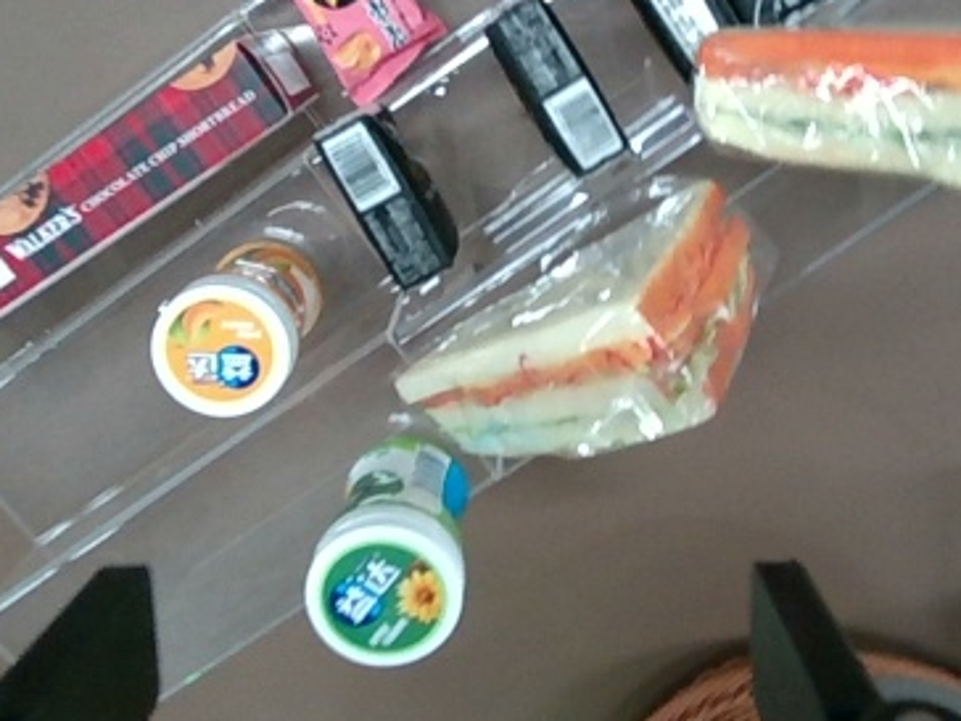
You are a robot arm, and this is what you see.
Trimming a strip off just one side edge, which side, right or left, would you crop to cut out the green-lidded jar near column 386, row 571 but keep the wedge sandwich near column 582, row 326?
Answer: left
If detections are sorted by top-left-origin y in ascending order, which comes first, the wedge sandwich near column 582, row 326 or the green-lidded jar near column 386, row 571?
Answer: the wedge sandwich
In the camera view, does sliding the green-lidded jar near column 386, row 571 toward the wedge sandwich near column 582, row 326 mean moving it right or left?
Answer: right
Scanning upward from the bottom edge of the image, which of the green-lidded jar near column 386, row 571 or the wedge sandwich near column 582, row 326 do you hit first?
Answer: the green-lidded jar
